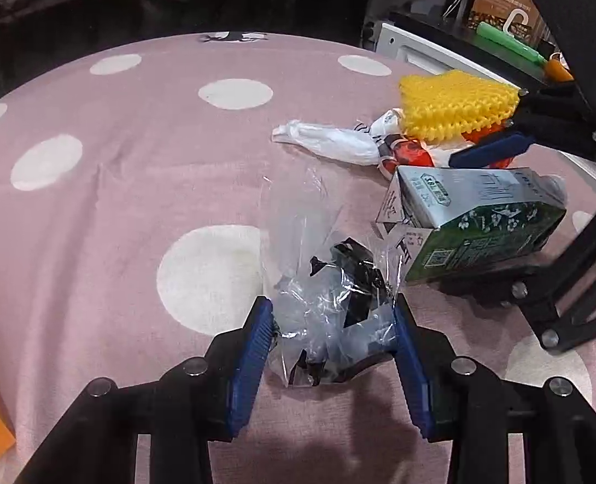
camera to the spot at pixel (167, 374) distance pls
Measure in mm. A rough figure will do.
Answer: 76 millimetres
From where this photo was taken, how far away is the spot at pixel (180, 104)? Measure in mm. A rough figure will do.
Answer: 276 millimetres
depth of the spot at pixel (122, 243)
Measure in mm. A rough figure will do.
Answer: 171 millimetres
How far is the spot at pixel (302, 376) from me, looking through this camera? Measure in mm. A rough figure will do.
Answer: 121 millimetres
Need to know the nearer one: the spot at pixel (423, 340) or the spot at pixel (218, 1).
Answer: the spot at pixel (423, 340)
